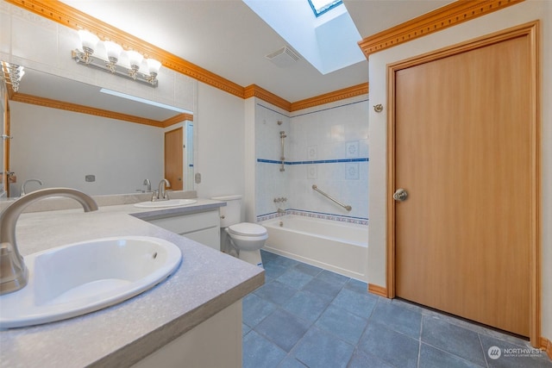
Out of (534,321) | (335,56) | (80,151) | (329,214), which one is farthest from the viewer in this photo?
(329,214)

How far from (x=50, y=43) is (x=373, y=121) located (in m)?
2.40

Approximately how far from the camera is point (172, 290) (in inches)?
17.4

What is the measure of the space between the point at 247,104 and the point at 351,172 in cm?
165

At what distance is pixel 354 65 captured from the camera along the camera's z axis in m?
2.15

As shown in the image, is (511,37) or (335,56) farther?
(335,56)

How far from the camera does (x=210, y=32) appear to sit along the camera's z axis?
1695mm

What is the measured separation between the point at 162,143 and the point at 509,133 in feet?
8.74

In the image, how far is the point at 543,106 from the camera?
3.93ft

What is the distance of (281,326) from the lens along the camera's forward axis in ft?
4.56

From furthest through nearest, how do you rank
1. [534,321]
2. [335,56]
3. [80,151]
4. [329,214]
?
[329,214] > [335,56] > [80,151] > [534,321]

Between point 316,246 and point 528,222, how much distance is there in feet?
5.07

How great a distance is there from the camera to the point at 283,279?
199 centimetres

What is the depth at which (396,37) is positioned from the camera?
1.62 metres

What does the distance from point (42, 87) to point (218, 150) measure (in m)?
1.41

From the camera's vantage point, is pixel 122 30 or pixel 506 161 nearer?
pixel 506 161

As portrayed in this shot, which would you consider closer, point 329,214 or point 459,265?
point 459,265

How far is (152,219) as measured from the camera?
1453 millimetres

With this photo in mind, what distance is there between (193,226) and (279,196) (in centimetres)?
166

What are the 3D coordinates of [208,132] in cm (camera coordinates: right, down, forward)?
(-77, -59, 236)

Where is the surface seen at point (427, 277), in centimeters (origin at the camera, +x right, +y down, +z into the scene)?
(114, 71, 157)

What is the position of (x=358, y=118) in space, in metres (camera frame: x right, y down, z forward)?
(1.06, -0.84, 2.68)

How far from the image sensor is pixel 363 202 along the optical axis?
2660 mm
